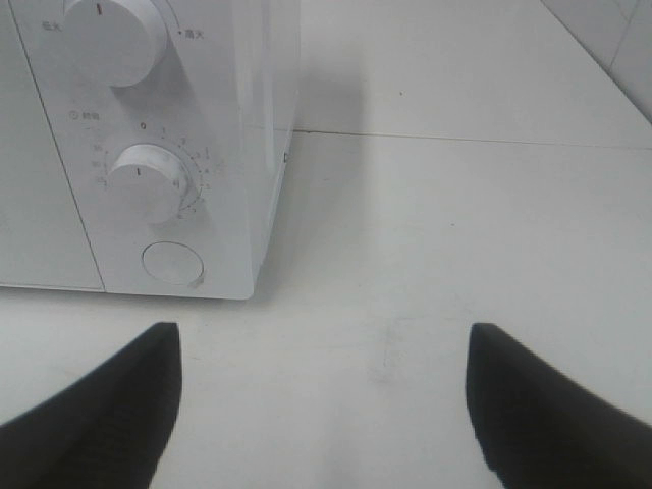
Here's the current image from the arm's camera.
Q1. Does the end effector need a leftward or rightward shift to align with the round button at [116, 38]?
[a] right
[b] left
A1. b

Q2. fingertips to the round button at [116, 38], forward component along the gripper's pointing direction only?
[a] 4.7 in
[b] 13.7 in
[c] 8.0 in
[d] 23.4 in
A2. a

